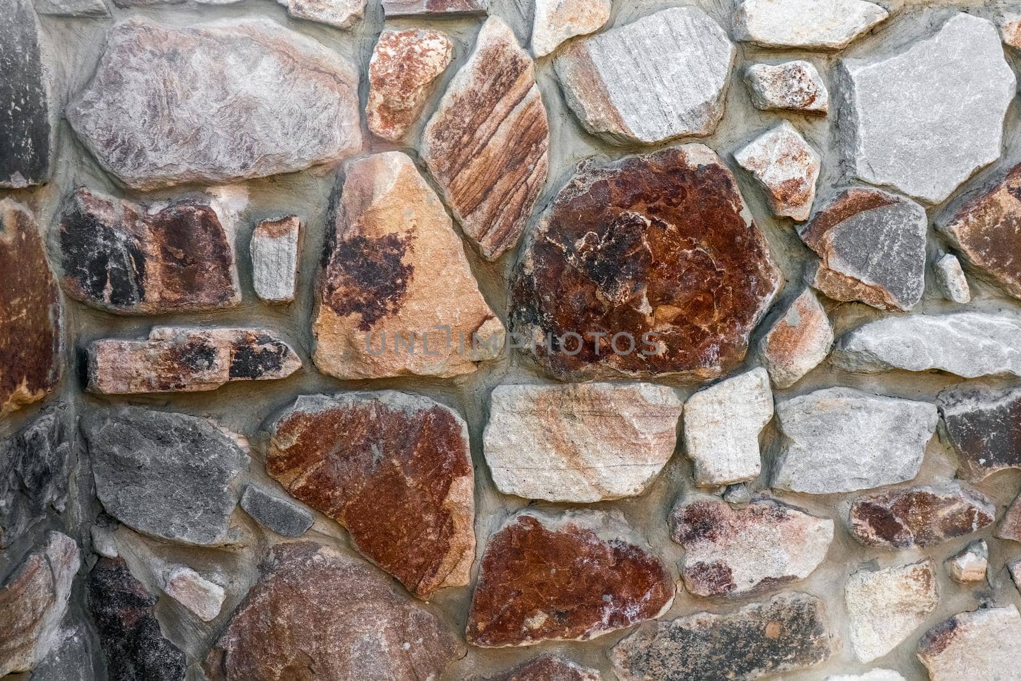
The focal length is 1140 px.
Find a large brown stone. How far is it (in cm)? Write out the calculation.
Location: (643, 270)
Opposite edges: (513, 323), (758, 228)
Size in pixels = √((758 − 513)² + (323 − 228)²) = 263 px
Physical size ≈ 32.5 cm
Depth = focal length × physical size ÷ size in pixels = 1140 × 32.5 ÷ 263 = 140.9 cm
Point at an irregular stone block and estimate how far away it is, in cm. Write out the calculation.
Location: (217, 102)
Opposite edges: (69, 106), (357, 100)
Size in pixels = √((357 − 69)² + (106 − 100)²) = 288 px
Physical size ≈ 33.6 cm
Depth = focal length × physical size ÷ size in pixels = 1140 × 33.6 ÷ 288 = 133.0 cm
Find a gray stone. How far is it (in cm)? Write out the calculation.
Location: (927, 109)
Opposite edges: (854, 173), (1000, 46)
Size in pixels = √((1000 − 854)² + (173 − 46)²) = 194 px
Physical size ≈ 24.1 cm
Depth = focal length × physical size ÷ size in pixels = 1140 × 24.1 ÷ 194 = 141.6 cm
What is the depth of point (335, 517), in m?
1.442
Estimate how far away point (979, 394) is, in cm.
150.8
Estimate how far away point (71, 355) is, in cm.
138.4
